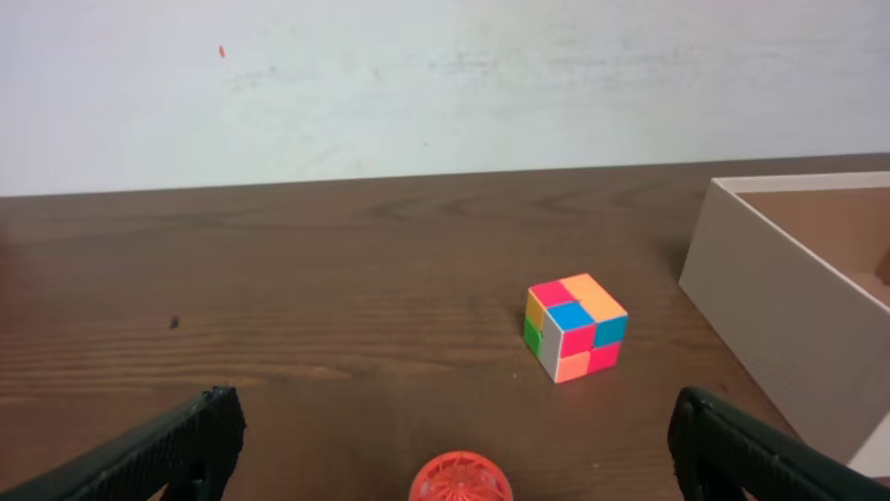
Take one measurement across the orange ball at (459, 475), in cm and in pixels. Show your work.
Real span ≈ 4.6 cm
Opposite edges: (416, 475), (505, 475)
Span in the image = 505 - 416 = 89 px
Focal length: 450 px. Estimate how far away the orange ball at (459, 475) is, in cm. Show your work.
Distance = focal length · real span / span in the image = 450 · 4.6 / 89 = 23.3 cm
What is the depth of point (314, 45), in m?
0.52
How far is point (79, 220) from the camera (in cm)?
53.0
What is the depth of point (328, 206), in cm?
54.4
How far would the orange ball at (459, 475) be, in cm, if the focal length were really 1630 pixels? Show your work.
Distance = focal length · real span / span in the image = 1630 · 4.6 / 89 = 84.2 cm
